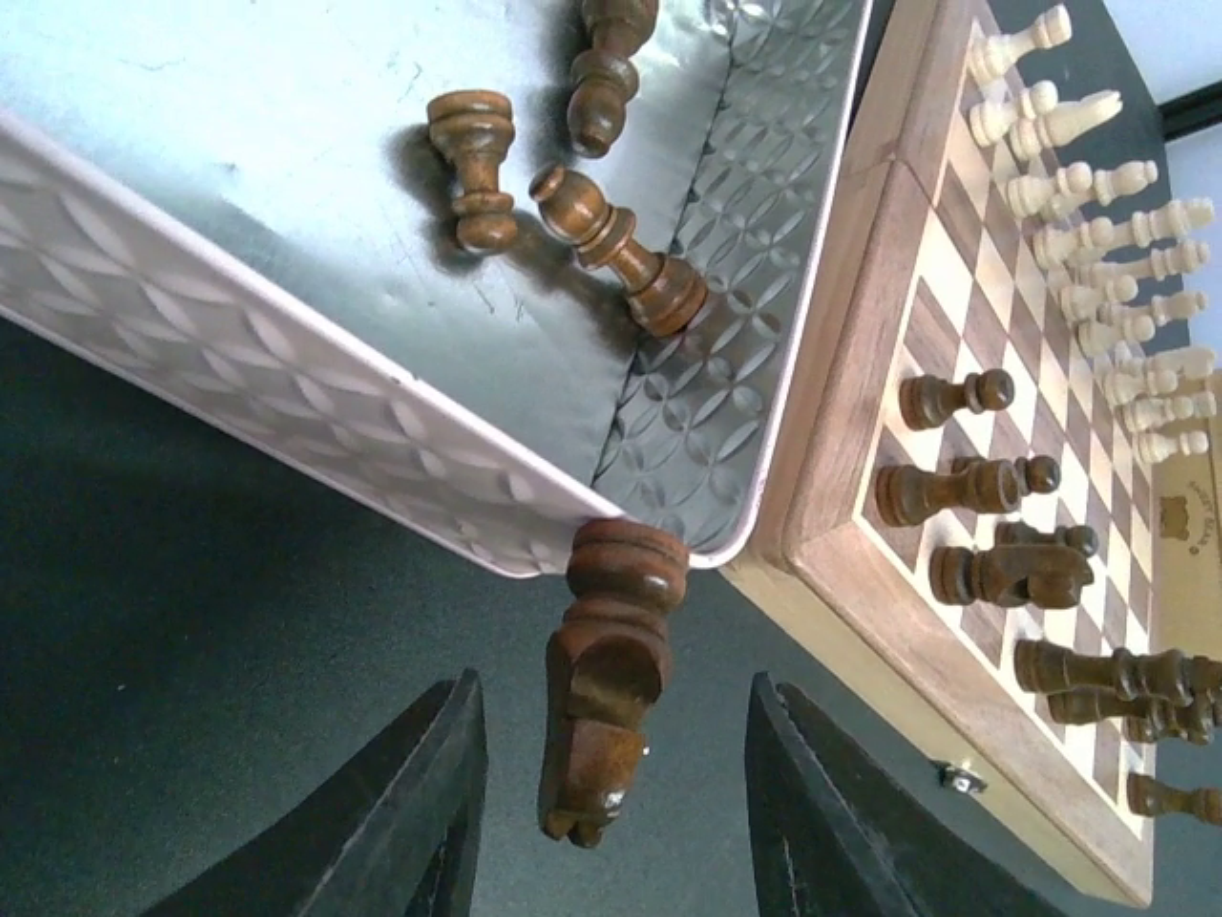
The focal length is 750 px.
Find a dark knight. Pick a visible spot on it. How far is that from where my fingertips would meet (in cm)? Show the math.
Where the fingertips would meet: at (619, 723), depth: about 9.6 cm
Dark knight: at (610, 679), depth: about 9.0 cm
Forward = object depth - fingertip depth = 9.0 - 9.6 = -0.6 cm
Right of the fingertips: about -0.1 cm
Down from the fingertips: about -0.7 cm
Straight-line distance = sqrt(forward^2 + right^2 + down^2) = sqrt((-0.6)^2 + (-0.1)^2 + (-0.7)^2) = 0.9 cm
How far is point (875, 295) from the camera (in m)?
0.209
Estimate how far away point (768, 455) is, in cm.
12.3
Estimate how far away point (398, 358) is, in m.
0.132
